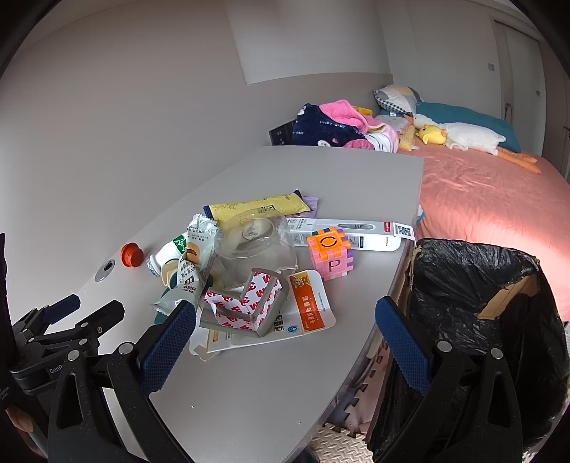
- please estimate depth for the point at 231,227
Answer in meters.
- 0.258 m
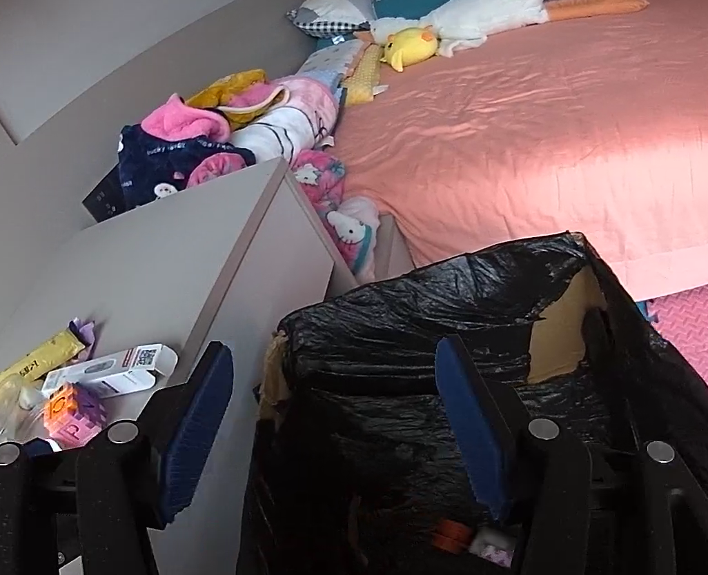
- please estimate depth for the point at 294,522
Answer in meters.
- 0.333 m
